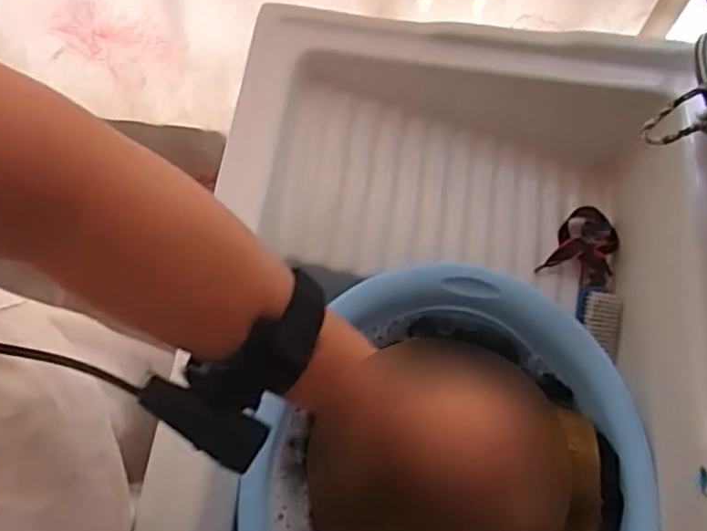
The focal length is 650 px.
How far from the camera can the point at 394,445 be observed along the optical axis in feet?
2.011

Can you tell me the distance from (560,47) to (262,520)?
1.737 ft

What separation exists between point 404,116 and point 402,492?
36.3 cm

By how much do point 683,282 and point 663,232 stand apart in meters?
0.055

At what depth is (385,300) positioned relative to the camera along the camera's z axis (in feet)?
2.141

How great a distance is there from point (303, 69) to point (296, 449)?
37.4 cm

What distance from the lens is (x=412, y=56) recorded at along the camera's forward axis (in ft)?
2.122

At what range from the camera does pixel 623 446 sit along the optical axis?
0.603m

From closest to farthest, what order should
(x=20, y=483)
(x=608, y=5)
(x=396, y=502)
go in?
(x=20, y=483) → (x=396, y=502) → (x=608, y=5)

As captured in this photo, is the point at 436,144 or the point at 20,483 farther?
the point at 436,144

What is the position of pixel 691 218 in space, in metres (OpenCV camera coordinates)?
(0.331, -0.048, 0.641)

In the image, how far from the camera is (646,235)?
686 millimetres

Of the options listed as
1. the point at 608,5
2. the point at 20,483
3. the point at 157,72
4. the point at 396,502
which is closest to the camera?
the point at 20,483

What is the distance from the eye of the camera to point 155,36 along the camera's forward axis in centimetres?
83.2

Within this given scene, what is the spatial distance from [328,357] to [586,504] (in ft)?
1.222

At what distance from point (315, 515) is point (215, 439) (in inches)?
11.37

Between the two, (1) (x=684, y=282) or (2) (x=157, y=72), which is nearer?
(1) (x=684, y=282)

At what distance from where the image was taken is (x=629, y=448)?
60.0 cm

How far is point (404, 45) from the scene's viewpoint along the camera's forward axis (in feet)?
2.123

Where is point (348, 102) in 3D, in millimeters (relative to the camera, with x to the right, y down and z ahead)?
(-5, -172, 672)

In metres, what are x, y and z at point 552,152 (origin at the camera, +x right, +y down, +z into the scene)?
(0.221, -0.127, 0.718)

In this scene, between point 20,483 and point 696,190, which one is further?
point 696,190

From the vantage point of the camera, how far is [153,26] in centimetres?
81.8
